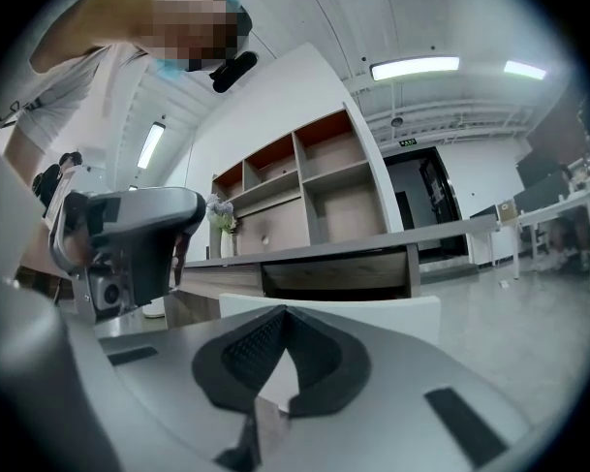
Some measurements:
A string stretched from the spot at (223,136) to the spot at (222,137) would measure 16 millimetres.
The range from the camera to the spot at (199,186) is 1287 millimetres.
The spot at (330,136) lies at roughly 599 millimetres from the camera.
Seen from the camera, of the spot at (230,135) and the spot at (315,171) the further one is the spot at (230,135).
